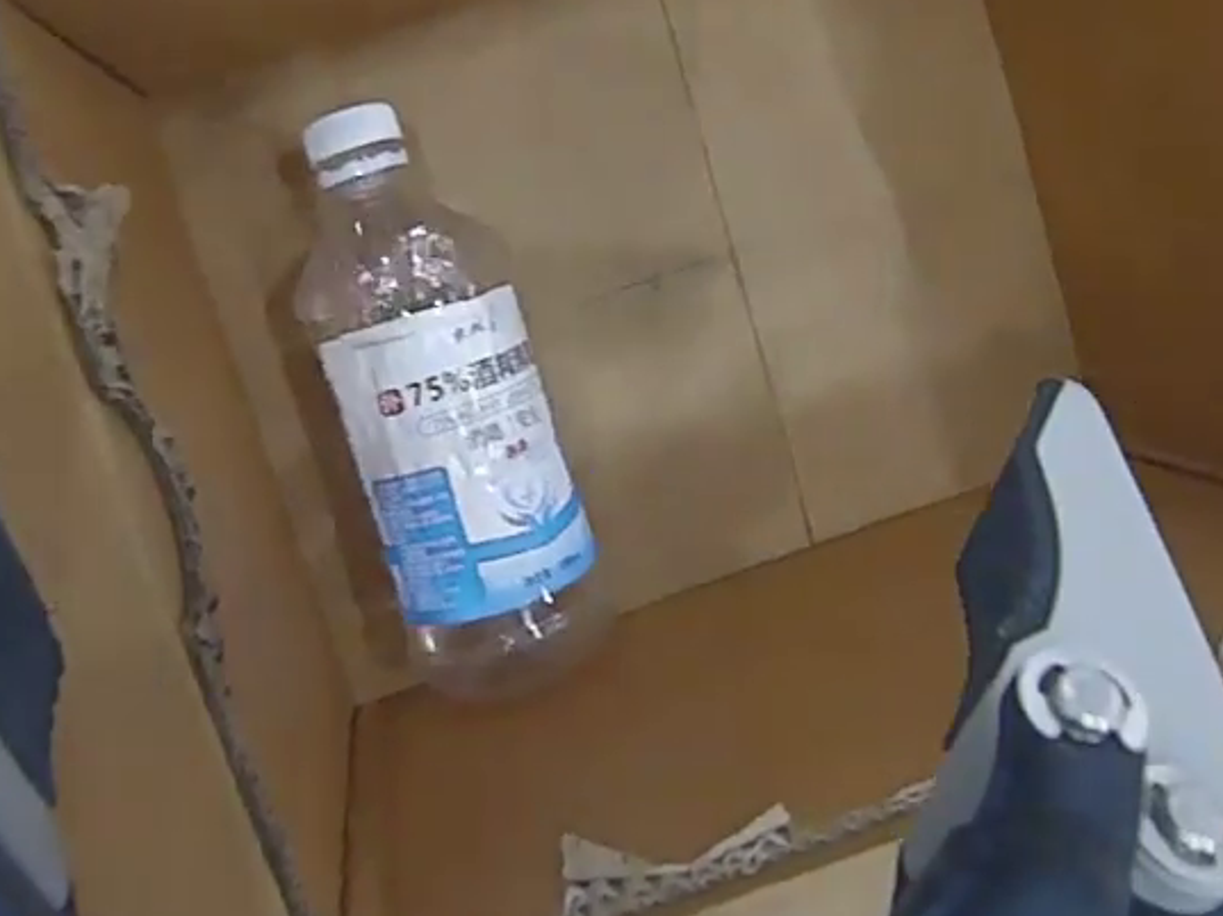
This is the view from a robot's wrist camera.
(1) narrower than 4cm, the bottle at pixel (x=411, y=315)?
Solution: Nope.
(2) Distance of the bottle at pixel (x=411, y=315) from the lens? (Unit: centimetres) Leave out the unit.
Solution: 31.8
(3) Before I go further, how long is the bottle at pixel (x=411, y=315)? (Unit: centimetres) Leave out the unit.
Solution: 18.4
